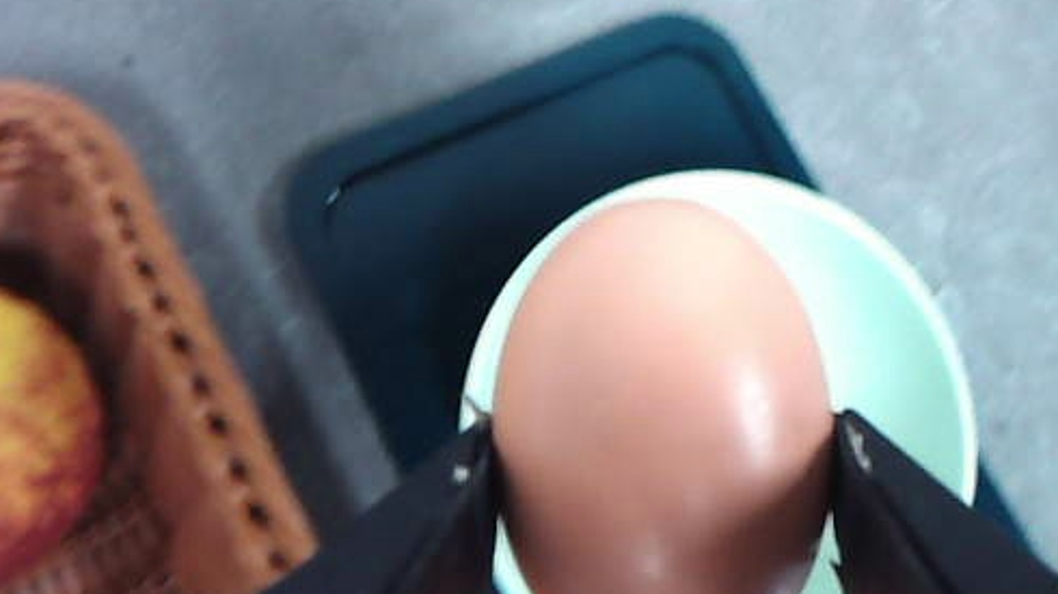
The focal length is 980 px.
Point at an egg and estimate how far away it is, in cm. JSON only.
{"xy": [663, 420], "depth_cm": 10.5}
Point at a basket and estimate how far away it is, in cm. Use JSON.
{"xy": [195, 523], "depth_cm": 23.6}
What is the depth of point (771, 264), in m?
0.119
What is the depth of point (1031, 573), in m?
0.087
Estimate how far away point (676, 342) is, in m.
0.107
